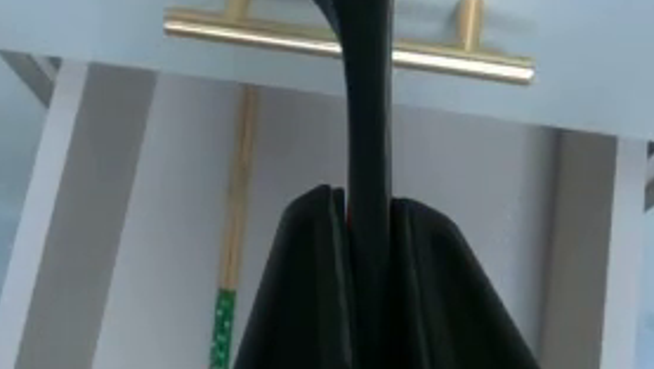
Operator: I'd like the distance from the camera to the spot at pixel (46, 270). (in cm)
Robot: The spot at pixel (46, 270) sits about 44.5 centimeters away.
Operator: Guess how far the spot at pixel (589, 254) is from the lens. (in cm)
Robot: Close to 50.0 centimeters.
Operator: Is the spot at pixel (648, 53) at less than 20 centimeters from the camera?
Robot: No
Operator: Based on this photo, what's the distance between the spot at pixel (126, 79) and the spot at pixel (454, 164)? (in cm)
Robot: About 25.8 centimeters apart.
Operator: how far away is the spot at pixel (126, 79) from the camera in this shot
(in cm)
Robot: Somewhere near 54.8 centimeters.
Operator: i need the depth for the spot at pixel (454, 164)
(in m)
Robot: Somewhere near 0.617 meters.
